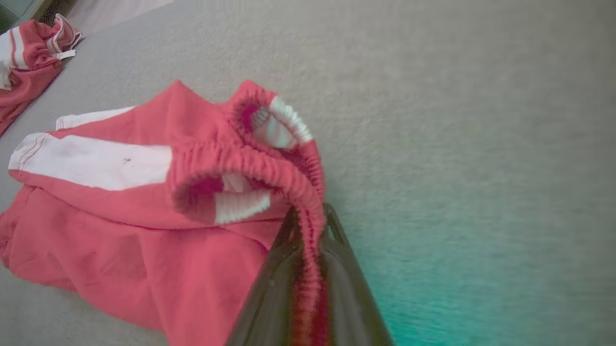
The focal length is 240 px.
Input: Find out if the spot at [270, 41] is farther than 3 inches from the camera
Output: Yes
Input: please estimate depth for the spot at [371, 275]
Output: About 10.7 centimeters.
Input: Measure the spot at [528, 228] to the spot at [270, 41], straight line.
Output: About 19.4 centimeters, straight-line.
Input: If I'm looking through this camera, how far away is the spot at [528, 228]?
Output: 9.4 centimeters or so.
